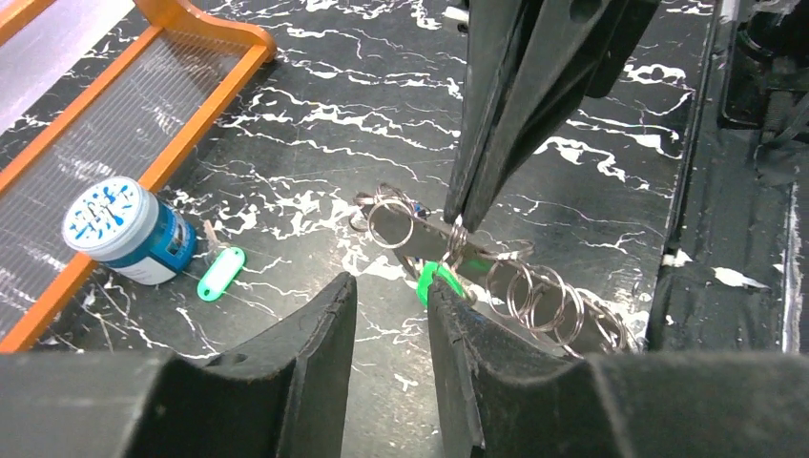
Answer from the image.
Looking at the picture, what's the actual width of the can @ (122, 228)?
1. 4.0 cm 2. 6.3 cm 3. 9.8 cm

2. 6.3 cm

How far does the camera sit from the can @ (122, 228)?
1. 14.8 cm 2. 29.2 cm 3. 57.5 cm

2. 29.2 cm

